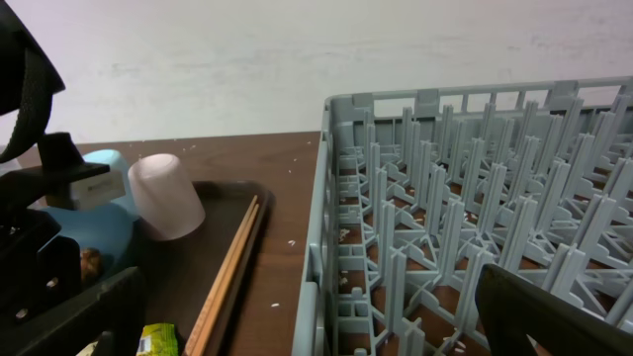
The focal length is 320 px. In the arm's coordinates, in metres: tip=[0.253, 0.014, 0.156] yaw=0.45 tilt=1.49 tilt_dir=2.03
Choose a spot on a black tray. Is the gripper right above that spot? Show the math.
Black tray: pixel (179, 263)
Going straight down, the gripper lands: below the picture
Offset right in the picture ≈ -0.164 m
Offset up in the picture ≈ 0.186 m
Picture right, in the arm's axes = (cos(yaw), sin(yaw)) = (cos(0.45), sin(0.45)) = (0.900, 0.435)
Picture up, in the arm's axes = (-sin(yaw), cos(yaw)) = (-0.435, 0.900)
Move = offset right × picture right + offset up × picture up = -0.164 × (0.900, 0.435) + 0.186 × (-0.435, 0.900) = (-0.229, 0.096) m
Target = tip + move = (0.253, 0.014) + (-0.229, 0.096) = (0.024, 0.110) m
Distance to move = √((-0.229)² + 0.096²) = 0.248 m
Lined up (within 0.02 m)? 0.248 ≥ 0.02, so no
